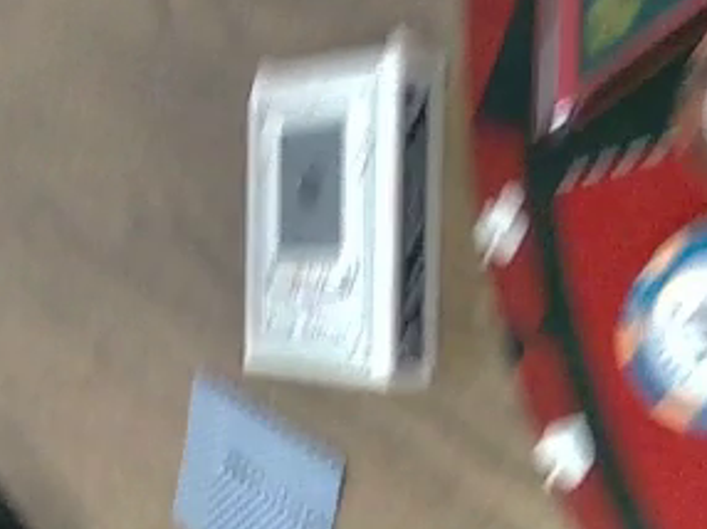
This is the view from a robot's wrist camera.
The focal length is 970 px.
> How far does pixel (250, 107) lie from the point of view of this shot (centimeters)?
31.3
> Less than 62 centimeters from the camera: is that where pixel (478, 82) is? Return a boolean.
True
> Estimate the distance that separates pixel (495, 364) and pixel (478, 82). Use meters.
0.075
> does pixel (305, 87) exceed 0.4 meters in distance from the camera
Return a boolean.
False
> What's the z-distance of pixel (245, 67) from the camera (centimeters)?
34.7
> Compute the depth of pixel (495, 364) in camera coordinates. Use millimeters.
265
